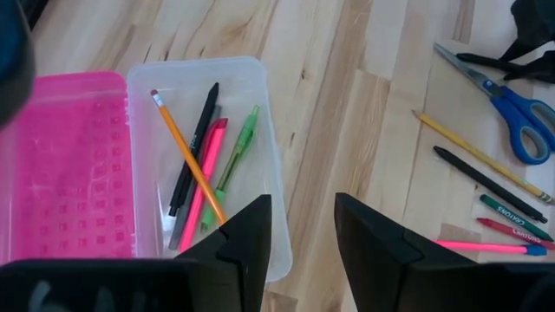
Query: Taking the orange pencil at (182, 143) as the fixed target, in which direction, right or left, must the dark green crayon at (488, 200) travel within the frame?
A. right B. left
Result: B.
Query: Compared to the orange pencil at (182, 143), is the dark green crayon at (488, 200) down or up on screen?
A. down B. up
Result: A.
